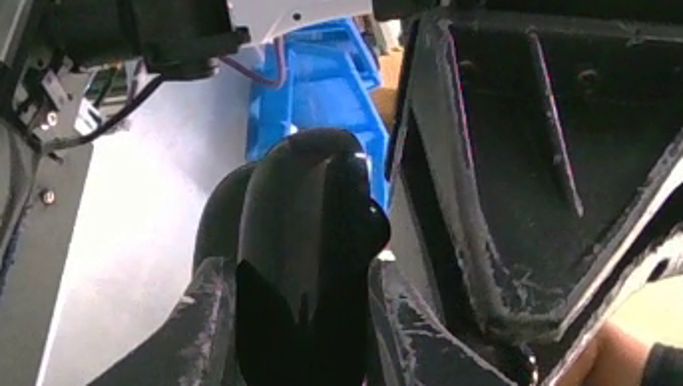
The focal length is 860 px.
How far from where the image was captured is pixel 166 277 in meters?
0.776

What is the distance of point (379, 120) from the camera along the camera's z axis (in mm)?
1103

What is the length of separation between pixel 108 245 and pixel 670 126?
55.7cm

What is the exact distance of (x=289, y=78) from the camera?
997 mm

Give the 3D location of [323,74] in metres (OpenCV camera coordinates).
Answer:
(-0.023, -0.145, 1.039)

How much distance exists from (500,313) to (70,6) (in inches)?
21.01

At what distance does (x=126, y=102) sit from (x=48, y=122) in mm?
109

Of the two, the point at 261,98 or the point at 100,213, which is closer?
the point at 100,213

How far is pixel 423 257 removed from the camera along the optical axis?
186mm

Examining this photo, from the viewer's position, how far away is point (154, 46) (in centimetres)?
59.0

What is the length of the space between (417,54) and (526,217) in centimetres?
5.4

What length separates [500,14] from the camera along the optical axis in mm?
199

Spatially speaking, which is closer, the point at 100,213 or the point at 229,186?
the point at 229,186

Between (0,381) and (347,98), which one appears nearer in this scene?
(0,381)

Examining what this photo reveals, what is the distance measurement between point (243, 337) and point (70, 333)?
52.3 cm

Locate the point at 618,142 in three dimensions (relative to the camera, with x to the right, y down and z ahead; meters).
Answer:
(0.060, -0.011, 0.188)

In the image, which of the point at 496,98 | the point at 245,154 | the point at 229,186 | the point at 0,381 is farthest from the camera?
the point at 245,154

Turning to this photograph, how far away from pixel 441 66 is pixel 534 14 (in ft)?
0.107

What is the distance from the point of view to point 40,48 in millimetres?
598

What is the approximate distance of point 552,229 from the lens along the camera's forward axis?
16.3cm

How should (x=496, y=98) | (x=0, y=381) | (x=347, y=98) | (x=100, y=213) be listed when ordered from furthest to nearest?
(x=347, y=98) > (x=100, y=213) > (x=0, y=381) > (x=496, y=98)

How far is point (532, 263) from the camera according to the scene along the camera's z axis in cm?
15.6

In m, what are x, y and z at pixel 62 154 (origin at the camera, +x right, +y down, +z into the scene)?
(-0.206, -0.029, 0.627)
